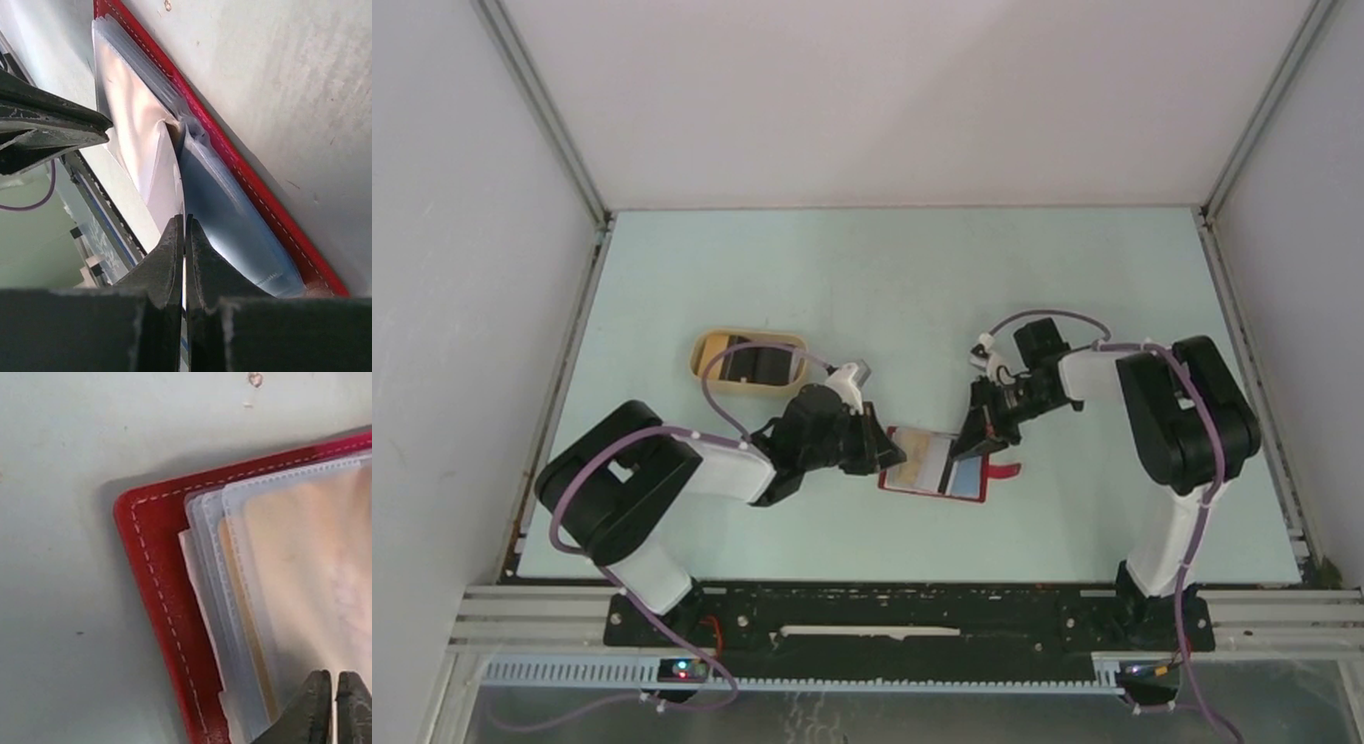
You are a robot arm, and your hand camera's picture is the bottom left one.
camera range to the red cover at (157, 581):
14.0 cm
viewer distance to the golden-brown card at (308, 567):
14.7 cm
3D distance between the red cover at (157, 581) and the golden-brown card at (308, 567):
3.6 cm
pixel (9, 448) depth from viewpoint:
13.2 cm
